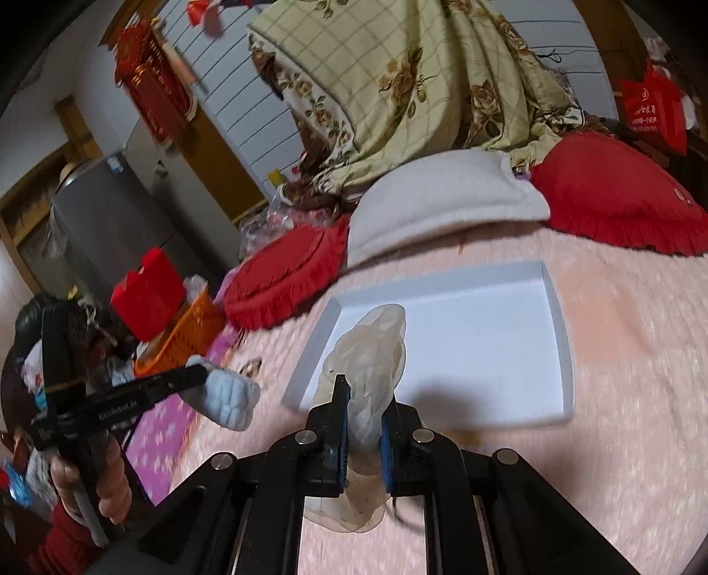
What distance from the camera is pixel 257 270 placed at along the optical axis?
0.581 m

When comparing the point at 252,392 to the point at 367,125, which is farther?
the point at 367,125

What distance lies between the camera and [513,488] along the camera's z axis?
0.047 meters

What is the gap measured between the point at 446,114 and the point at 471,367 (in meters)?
0.753

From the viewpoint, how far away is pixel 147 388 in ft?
0.495

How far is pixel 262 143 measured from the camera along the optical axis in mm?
1073

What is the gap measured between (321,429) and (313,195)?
980 mm

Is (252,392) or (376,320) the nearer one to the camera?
(376,320)

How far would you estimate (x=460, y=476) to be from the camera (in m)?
0.055

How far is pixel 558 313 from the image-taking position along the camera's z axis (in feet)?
0.769

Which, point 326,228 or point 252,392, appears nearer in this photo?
point 252,392

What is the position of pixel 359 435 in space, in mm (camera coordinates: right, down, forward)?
(1, 44, 94)

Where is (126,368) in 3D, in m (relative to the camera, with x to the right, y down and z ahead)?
(-1.173, 0.275, 1.010)

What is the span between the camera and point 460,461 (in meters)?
0.061

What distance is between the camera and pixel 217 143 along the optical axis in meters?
1.076

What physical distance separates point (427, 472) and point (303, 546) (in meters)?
0.261

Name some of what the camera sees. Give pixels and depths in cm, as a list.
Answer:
- cream dotted sheer scrunchie (372, 354): 11.3 cm
- blue scrunchie (230, 398): 20.0 cm

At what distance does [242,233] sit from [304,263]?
0.578 meters
